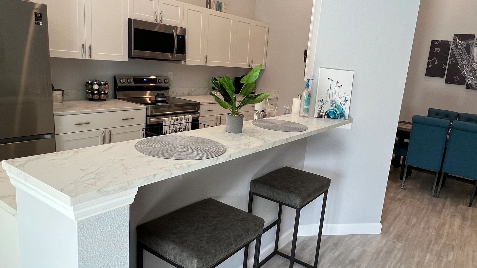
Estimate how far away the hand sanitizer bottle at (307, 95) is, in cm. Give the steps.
Endpoints: (308, 78), (303, 117)
Physical span: about 31.1 cm
Span in pixels = sqrt((308 - 303)^2 + (117 - 78)^2) = 39 px
Focal length: about 320 px
Distance = focal length * physical span / span in pixels = 320 * 31.1 / 39 = 255.2 cm
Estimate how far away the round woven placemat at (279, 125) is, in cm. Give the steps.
Endpoints: (251, 122), (307, 128)
Physical span: about 35.5 cm
Span in pixels = sqrt((307 - 251)^2 + (128 - 122)^2) = 56 px
Distance = focal length * physical span / span in pixels = 320 * 35.5 / 56 = 202.9 cm
